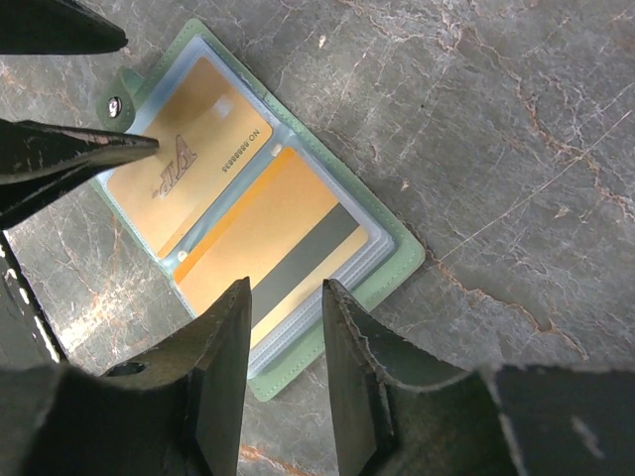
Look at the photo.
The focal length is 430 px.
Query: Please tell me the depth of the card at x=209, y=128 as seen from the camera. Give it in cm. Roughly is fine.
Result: Estimated at 20 cm.
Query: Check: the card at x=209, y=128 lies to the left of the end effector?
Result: Yes
